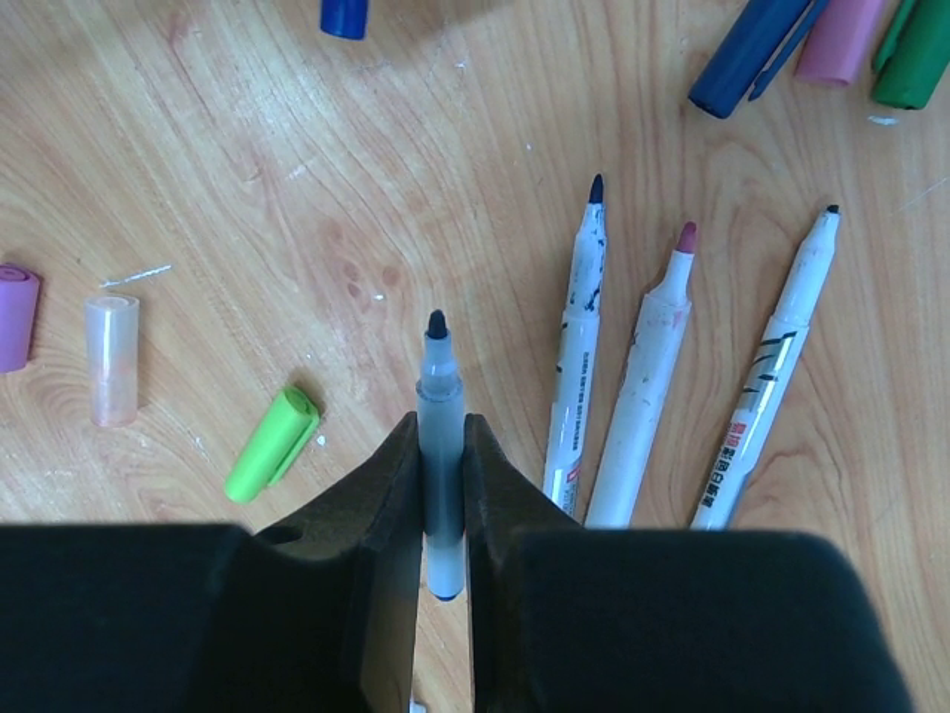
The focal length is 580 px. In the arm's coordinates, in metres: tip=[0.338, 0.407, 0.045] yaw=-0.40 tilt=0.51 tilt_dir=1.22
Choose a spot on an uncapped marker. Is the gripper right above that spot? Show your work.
Uncapped marker: pixel (440, 389)
Where the gripper would land: (445, 428)
Gap right in the image ≈ 0.002 m
Gap up in the image ≈ 0.028 m
Image right, in the arm's axes = (cos(yaw), sin(yaw)) = (cos(-0.40), sin(-0.40)) = (0.921, -0.389)
Image up, in the arm's axes = (-sin(yaw), cos(yaw)) = (0.389, 0.921)
Move = gap right × image right + gap up × image up = 0.002 × (0.921, -0.389) + 0.028 × (0.389, 0.921) = (0.013, 0.025) m
New position = tip + move = (0.338, 0.407) + (0.013, 0.025) = (0.351, 0.432) m
Distance to move = √(0.013² + 0.025²) = 0.028 m
Lined up (within 0.02 m)? 0.028 ≥ 0.02, so no
